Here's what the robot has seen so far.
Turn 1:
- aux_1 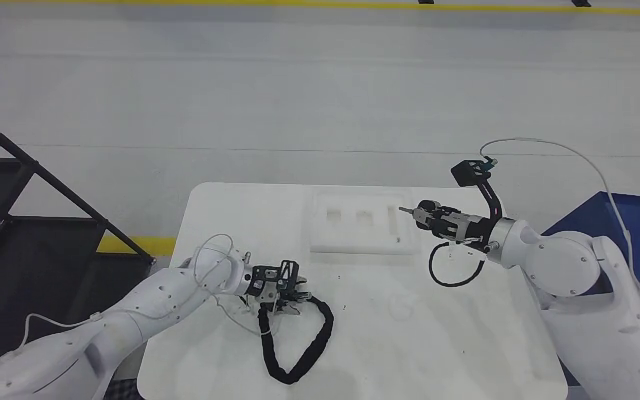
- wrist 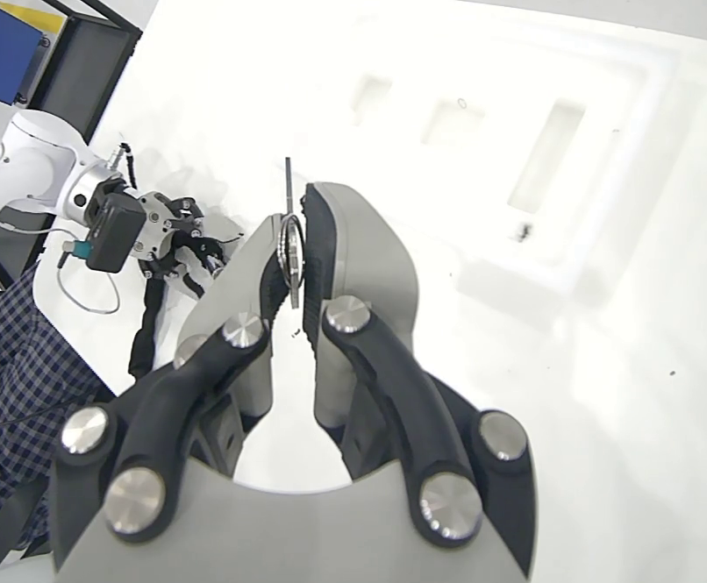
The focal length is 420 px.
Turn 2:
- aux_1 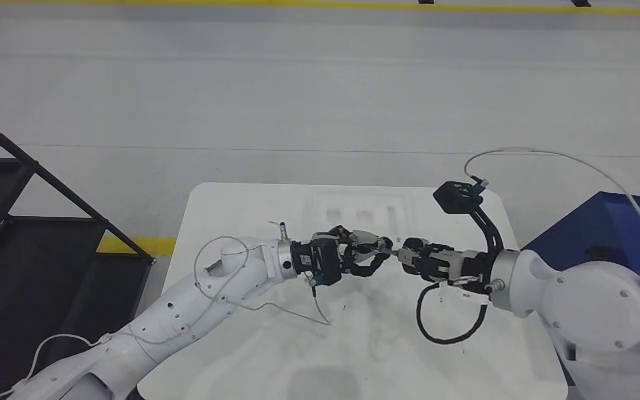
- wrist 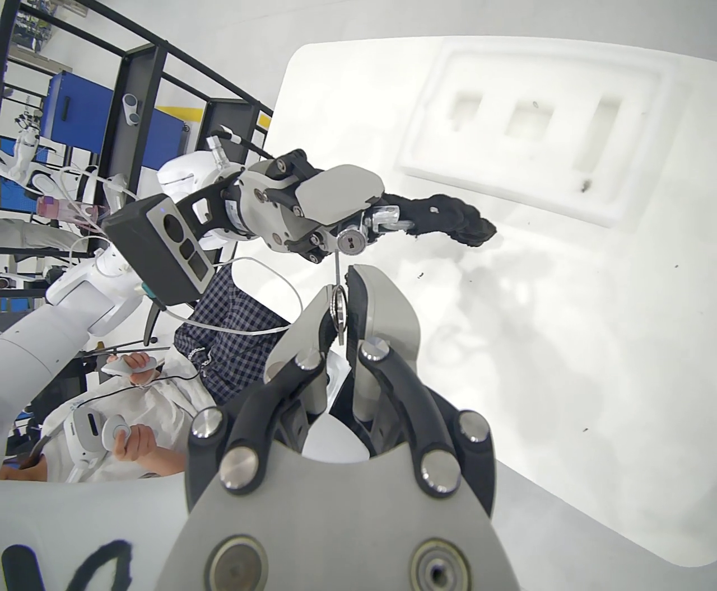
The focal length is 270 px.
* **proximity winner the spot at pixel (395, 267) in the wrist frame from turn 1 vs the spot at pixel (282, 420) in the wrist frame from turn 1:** spot at pixel (395, 267) in the wrist frame from turn 1
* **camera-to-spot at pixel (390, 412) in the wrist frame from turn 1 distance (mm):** 77
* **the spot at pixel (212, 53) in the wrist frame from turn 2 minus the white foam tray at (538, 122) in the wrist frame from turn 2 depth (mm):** 1416
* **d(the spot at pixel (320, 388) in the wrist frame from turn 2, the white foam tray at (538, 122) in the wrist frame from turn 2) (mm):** 445
